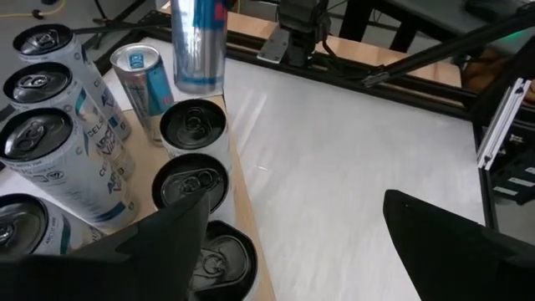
Align with the silver-topped can at (136, 58): left or right?
left
Along the gripper's forward direction, how far do the fingertips have left to the silver-topped can at (136, 58)? [cm]
21.6cm
What depth would a depth sensor at the camera report for the black-topped can at (194, 172)? [cm]
19.7cm
Side offset from my fingertips to the black-topped can at (194, 172)? [cm]
left 6.6cm
